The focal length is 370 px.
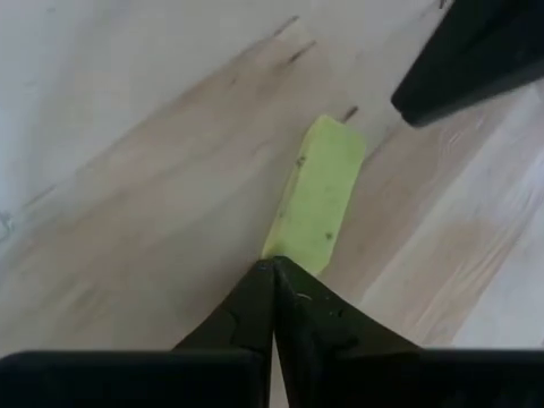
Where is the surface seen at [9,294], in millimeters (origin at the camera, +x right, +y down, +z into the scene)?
(-62, 21, 81)

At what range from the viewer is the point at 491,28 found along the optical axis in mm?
84

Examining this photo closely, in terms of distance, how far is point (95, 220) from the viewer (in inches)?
3.57

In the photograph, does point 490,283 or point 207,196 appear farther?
point 490,283

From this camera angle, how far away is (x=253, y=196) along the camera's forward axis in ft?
0.366

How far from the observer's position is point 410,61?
0.147 metres

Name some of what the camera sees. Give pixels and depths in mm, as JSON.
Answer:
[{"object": "yellow-green stick", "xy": [316, 196], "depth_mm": 118}]

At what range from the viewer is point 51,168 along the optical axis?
8.7 centimetres

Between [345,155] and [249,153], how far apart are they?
0.033 meters

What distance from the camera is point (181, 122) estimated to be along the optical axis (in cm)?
10.3

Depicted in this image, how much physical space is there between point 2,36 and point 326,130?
93mm

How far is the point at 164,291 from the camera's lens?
0.097 m

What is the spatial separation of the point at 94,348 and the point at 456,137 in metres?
0.151

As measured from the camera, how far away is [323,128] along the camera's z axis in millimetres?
121

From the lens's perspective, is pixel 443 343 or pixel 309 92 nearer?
pixel 309 92

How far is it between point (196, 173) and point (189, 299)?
35 mm

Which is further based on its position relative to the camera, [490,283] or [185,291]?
[490,283]

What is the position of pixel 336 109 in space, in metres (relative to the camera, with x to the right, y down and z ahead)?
(0.022, -0.032, 0.128)
